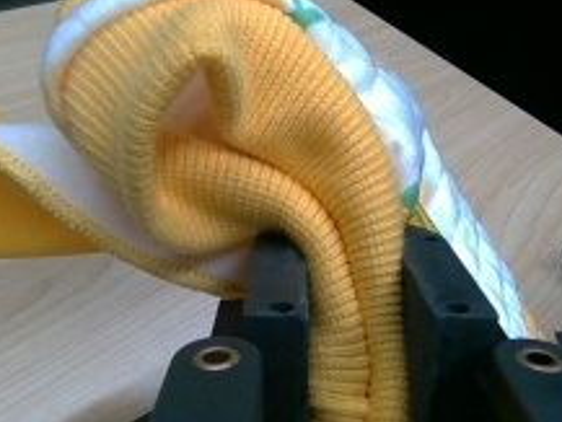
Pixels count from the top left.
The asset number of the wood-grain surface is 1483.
1. Looking at this photo, is point column 14, row 319 or point column 226, row 229 farther from where the picture was taken?
point column 14, row 319
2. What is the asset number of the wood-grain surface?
The asset number of the wood-grain surface is 1483.
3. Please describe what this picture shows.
A dark gripper is holding a folded piece of yellow ribbed fabric with white, patterned quilted material attached.
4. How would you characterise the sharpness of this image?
Somewhat soft and low in resolution.
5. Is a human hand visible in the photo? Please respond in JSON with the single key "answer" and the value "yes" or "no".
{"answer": "no"}
